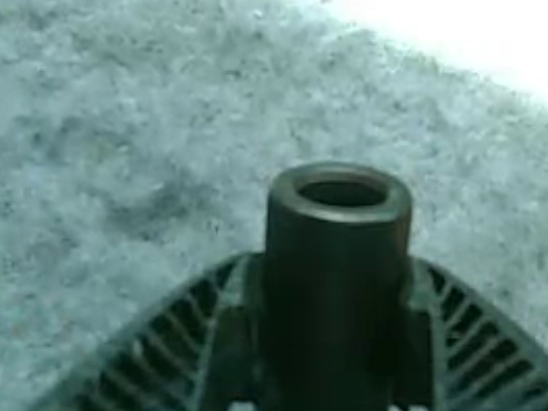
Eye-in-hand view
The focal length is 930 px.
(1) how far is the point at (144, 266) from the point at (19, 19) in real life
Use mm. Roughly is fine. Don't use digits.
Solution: seventy-six millimetres
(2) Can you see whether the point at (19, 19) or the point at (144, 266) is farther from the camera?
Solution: the point at (19, 19)
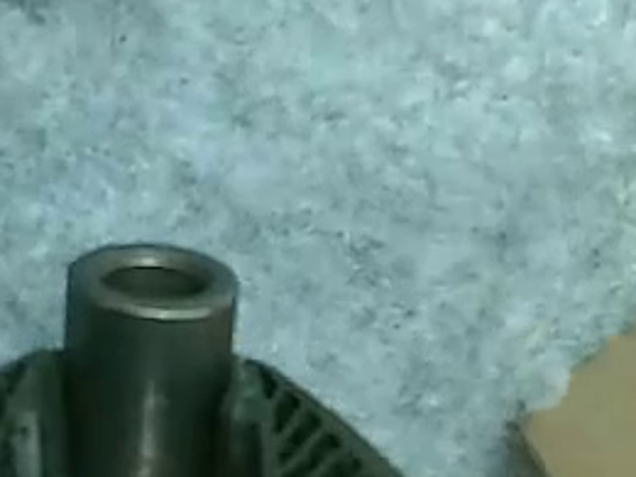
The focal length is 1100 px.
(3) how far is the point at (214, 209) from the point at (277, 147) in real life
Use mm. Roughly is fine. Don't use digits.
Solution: thirteen millimetres
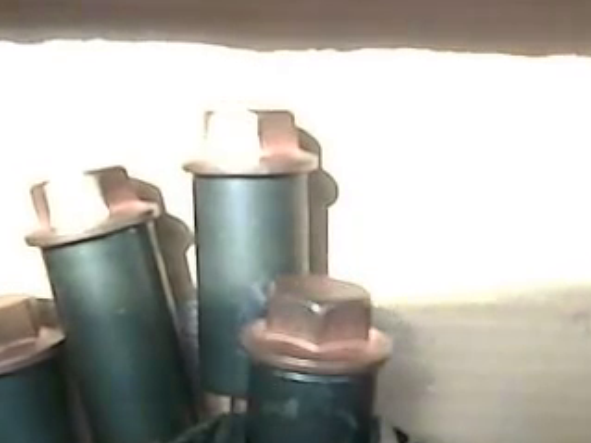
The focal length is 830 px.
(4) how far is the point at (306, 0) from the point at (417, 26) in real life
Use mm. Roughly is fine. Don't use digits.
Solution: nineteen millimetres
